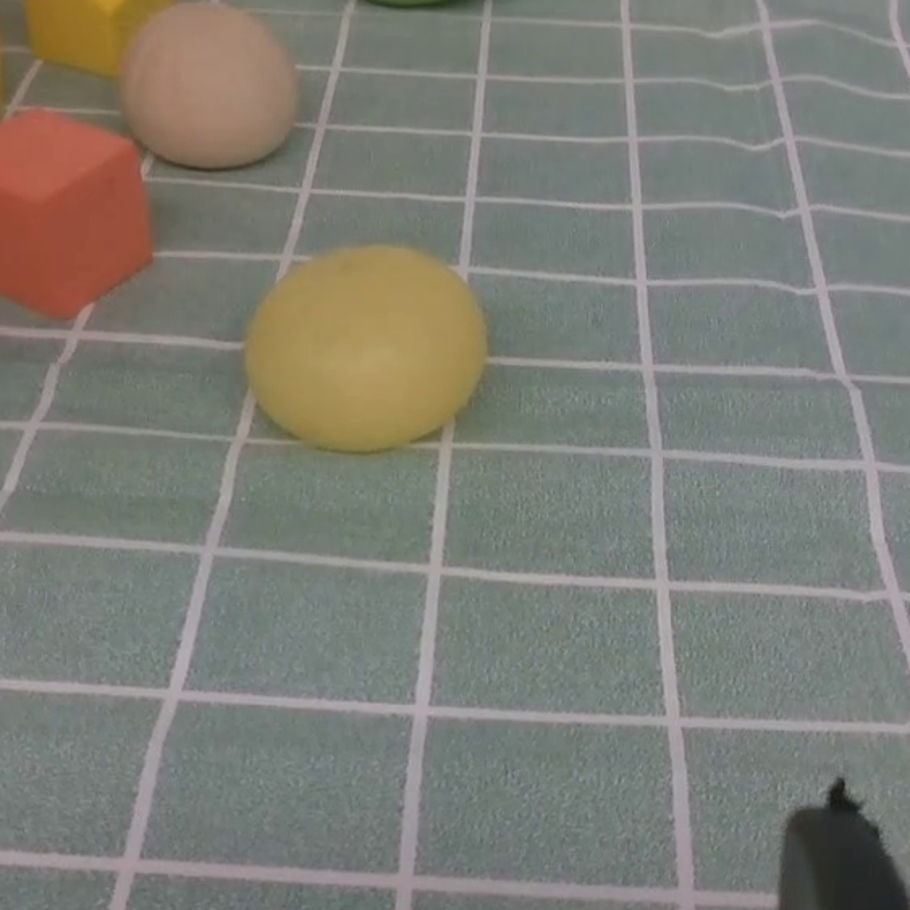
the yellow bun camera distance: 29.6 cm.
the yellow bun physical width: 5.1 cm.
